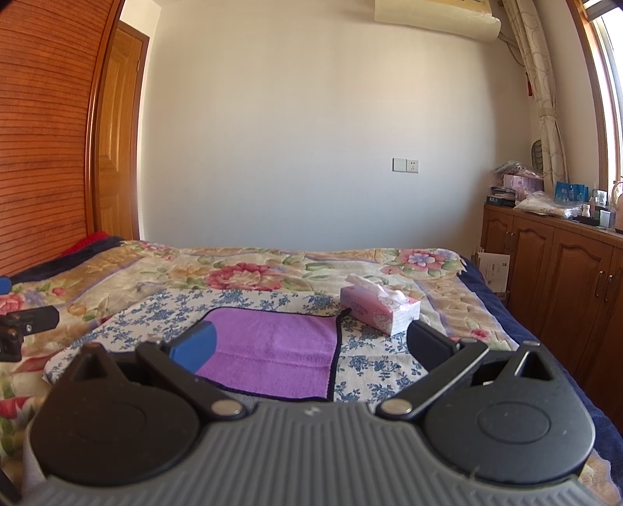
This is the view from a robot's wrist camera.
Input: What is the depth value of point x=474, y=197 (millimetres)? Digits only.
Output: 1716
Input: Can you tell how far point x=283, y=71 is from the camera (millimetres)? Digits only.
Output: 1631
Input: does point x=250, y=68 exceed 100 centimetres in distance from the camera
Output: Yes
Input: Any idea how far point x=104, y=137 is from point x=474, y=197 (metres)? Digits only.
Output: 2.553
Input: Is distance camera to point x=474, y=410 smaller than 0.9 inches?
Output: No
